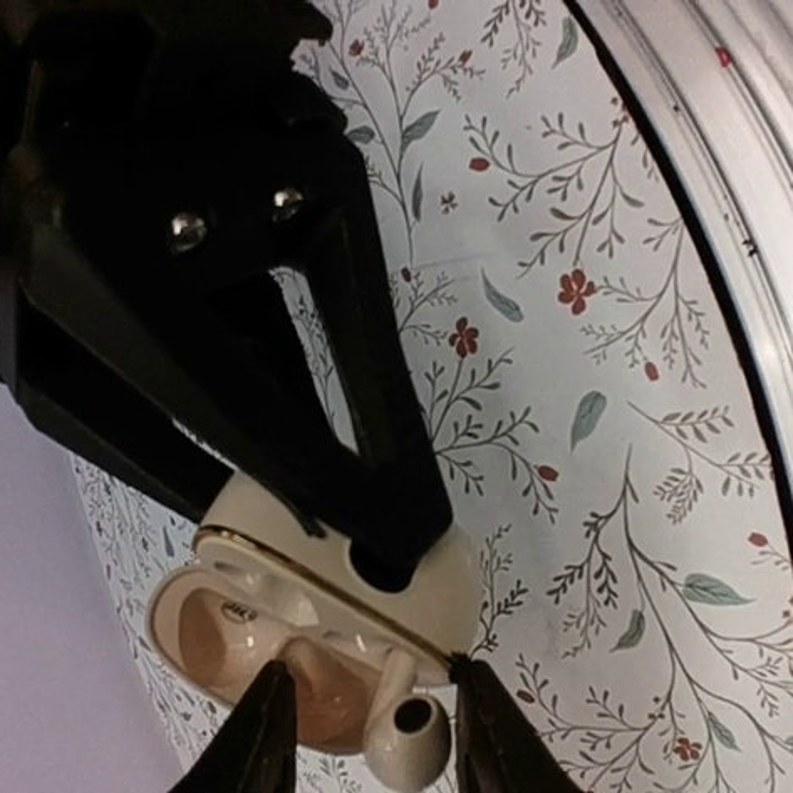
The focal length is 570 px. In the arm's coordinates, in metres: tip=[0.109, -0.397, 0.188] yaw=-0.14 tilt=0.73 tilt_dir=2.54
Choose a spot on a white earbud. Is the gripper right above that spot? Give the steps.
White earbud: pixel (406, 730)
Going straight down, the gripper lands at: (375, 684)
Error right in the image ≈ 0.010 m
Error up in the image ≈ -0.004 m
Image right, in the arm's axes = (cos(yaw), sin(yaw)) = (cos(-0.14), sin(-0.14)) = (0.990, -0.140)
Image up, in the arm's axes = (-sin(yaw), cos(yaw)) = (0.140, 0.990)
Move = error right × image right + error up × image up = 0.010 × (0.990, -0.140) + (-0.004) × (0.140, 0.990) = (0.009, -0.005) m
New position = tip + move = (0.109, -0.397) + (0.009, -0.005) = (0.118, -0.402) m
Distance to move = √(0.009² + (-0.005)²) = 0.010 m
Lined up (within 0.02 m)? 0.010 < 0.02, so yes
